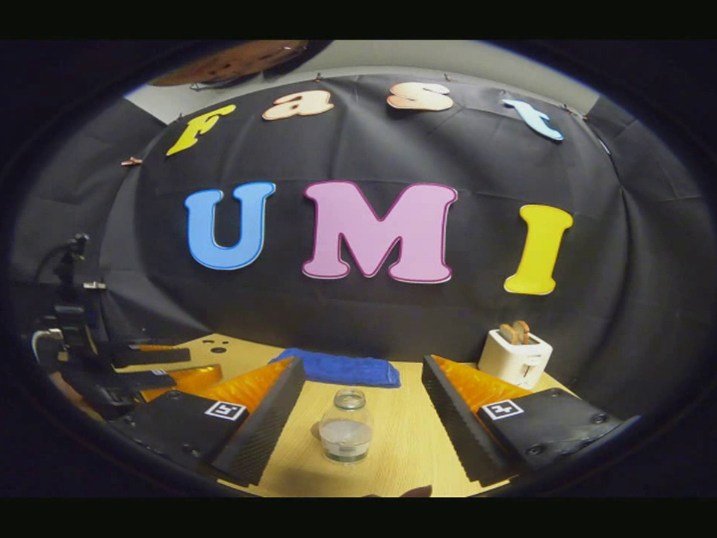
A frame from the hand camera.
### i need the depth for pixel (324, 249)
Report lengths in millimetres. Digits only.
643

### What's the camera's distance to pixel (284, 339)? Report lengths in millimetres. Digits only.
709

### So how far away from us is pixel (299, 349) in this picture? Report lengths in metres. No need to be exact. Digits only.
0.72

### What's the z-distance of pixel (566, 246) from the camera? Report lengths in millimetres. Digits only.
553

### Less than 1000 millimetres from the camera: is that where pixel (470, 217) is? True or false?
true

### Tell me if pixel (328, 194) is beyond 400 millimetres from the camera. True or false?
true

